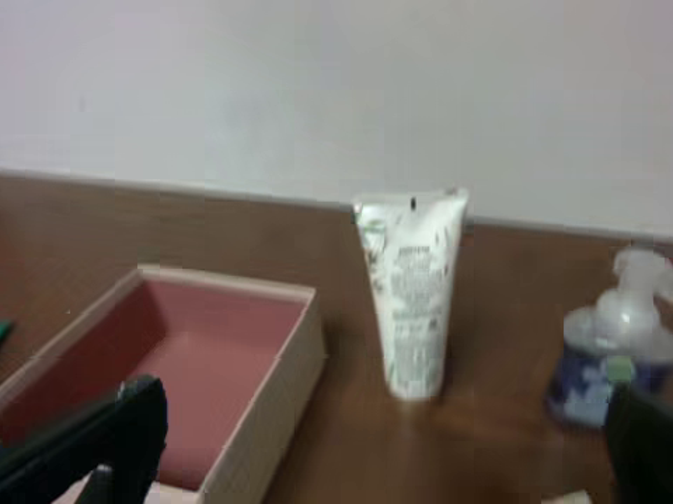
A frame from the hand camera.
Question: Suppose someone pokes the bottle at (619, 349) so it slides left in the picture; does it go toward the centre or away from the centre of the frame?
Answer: toward the centre

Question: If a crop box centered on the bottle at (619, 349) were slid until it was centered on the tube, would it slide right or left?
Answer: left

